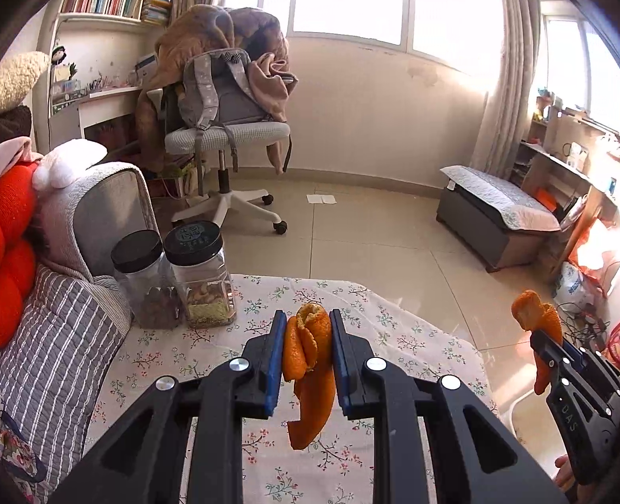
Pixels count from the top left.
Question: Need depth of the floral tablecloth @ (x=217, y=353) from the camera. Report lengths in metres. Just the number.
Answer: 0.345

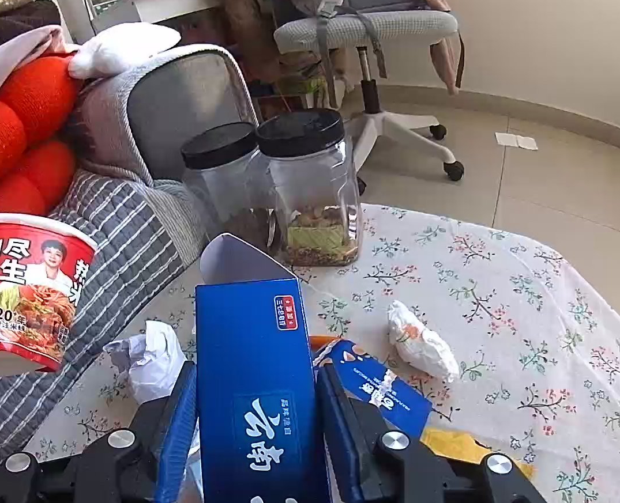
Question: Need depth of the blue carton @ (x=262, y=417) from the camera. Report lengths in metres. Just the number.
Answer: 0.094

